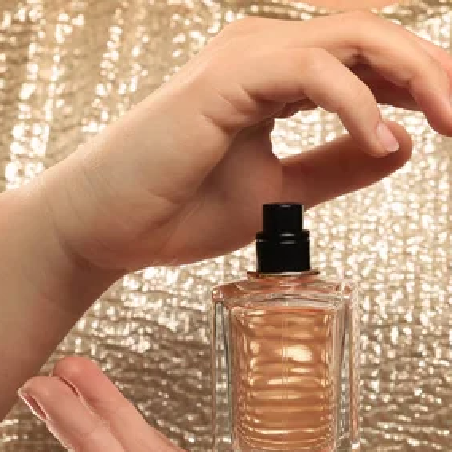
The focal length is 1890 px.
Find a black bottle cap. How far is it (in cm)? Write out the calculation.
Location: (282, 241)
Edge pixels: (282, 204), (282, 271)
Size in the image = 271 - 204 = 67 px
True size ~ 2.4 cm
Distance from the camera = focal length * true size / size in the image = 1890 * 2.4 / 67 = 67.7 cm
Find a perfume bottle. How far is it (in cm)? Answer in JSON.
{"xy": [285, 379], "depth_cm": 71.0}
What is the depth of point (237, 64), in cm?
66.5
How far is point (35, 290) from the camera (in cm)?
71.9
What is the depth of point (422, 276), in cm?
86.1
